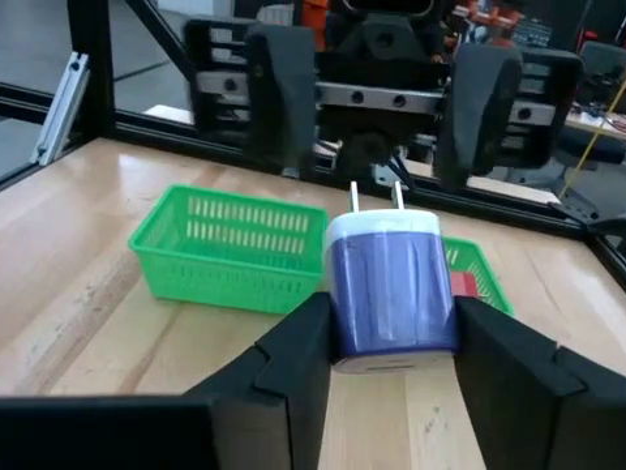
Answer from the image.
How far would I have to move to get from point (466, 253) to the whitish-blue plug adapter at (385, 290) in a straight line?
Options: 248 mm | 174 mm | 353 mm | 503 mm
353 mm
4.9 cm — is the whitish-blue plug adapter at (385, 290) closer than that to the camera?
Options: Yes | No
No
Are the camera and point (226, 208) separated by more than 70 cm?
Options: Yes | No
No
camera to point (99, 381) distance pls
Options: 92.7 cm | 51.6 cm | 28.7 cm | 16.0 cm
28.7 cm
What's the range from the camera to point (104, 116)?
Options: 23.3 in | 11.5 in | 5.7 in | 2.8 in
23.3 in
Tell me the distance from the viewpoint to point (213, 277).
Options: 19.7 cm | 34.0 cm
34.0 cm
